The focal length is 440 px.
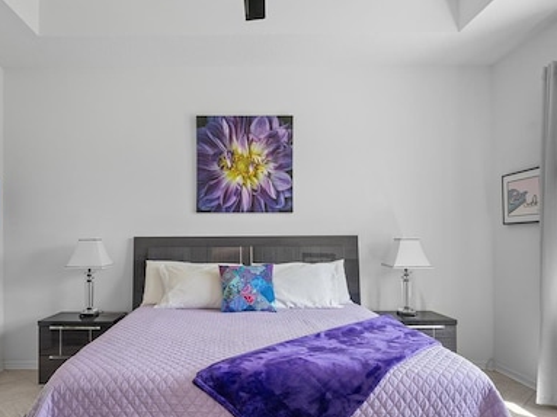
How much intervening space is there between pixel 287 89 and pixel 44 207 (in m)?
2.47

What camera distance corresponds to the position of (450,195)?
426 cm

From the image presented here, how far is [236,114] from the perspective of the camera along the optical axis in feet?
13.5

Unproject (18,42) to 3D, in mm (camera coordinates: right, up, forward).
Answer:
(-2081, 1314, 3450)

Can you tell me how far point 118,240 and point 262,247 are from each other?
1318 mm

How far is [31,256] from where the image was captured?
150 inches

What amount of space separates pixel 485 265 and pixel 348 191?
1415 millimetres

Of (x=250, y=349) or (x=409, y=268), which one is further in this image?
(x=409, y=268)

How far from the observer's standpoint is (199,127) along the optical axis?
13.2ft

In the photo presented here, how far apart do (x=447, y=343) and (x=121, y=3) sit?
366cm

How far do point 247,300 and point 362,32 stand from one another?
2.20 m

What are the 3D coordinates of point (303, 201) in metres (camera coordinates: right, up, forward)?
(0.21, 0.05, 4.12)

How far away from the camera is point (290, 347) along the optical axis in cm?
211

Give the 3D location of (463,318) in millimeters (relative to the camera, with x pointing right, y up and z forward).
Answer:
(1659, -1023, 4173)

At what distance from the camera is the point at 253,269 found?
3407 mm

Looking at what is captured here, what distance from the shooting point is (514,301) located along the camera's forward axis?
3.94 metres

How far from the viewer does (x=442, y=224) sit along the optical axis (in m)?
4.24

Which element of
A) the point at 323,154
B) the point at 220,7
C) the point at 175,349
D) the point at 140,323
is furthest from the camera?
the point at 323,154

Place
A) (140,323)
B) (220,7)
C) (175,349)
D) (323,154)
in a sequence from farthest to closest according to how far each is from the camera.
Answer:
(323,154) > (220,7) > (140,323) > (175,349)

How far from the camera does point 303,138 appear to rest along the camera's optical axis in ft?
13.7

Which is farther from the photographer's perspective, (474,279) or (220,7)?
(474,279)

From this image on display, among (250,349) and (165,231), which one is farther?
(165,231)

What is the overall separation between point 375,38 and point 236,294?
7.40 ft
